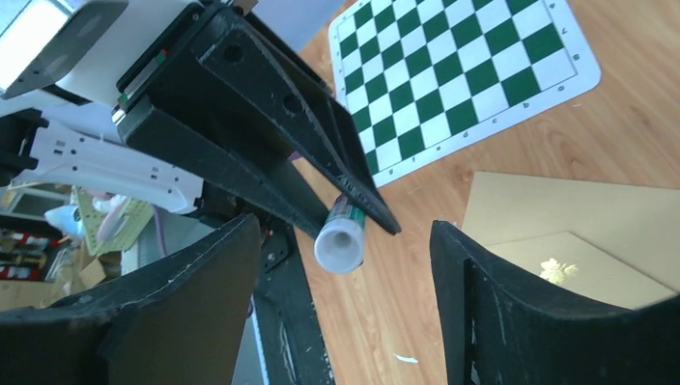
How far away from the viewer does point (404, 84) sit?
56.4 centimetres

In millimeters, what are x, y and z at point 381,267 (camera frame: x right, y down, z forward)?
(52, 94, 520)

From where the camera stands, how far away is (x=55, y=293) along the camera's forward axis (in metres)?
3.10

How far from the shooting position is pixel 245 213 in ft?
2.10

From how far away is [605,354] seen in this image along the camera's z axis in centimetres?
4.7

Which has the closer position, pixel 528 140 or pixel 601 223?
pixel 601 223

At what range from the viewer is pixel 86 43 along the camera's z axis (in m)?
0.15

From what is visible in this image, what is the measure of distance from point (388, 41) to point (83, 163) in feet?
1.40

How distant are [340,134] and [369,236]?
341mm

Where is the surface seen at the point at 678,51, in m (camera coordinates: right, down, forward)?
(0.303, -0.126, 0.347)

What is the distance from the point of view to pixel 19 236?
4175 millimetres

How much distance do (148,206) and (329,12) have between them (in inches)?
22.64

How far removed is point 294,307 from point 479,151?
1.123ft

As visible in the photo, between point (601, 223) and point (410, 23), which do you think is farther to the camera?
point (410, 23)

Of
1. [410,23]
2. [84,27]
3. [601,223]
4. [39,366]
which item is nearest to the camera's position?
[39,366]

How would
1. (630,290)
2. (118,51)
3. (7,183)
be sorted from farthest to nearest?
1. (7,183)
2. (630,290)
3. (118,51)

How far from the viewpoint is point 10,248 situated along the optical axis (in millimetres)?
4104

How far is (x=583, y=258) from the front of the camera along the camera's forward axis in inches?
14.33

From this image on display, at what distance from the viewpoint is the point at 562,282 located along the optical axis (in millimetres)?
373

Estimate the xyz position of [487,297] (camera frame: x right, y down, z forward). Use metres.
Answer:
(0.029, 0.021, 0.081)

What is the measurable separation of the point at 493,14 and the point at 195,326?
51.5 centimetres

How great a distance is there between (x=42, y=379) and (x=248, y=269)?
84 mm

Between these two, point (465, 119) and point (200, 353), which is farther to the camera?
point (465, 119)
